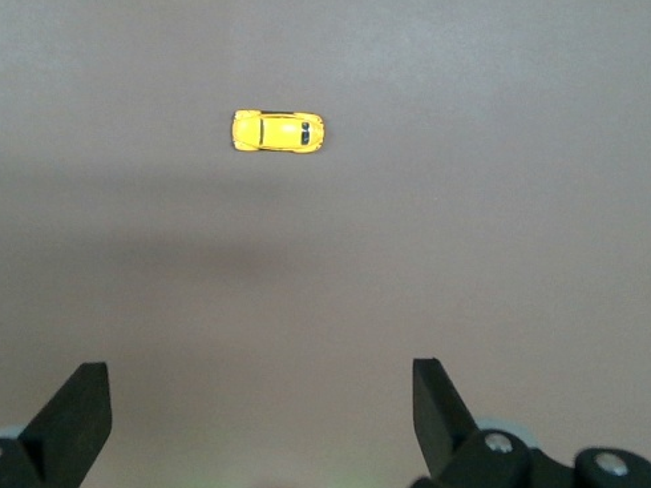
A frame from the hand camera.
the yellow beetle car @ 259,130 depth value: 23 in
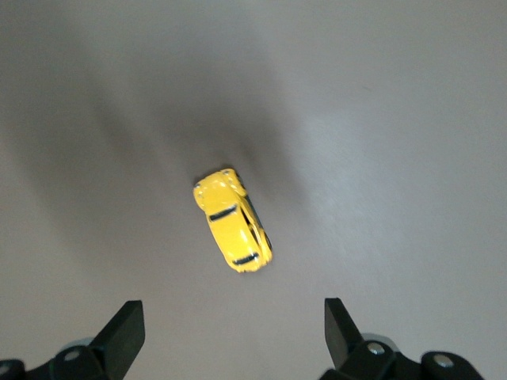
the yellow beetle car @ 220,194 depth value: 11 in
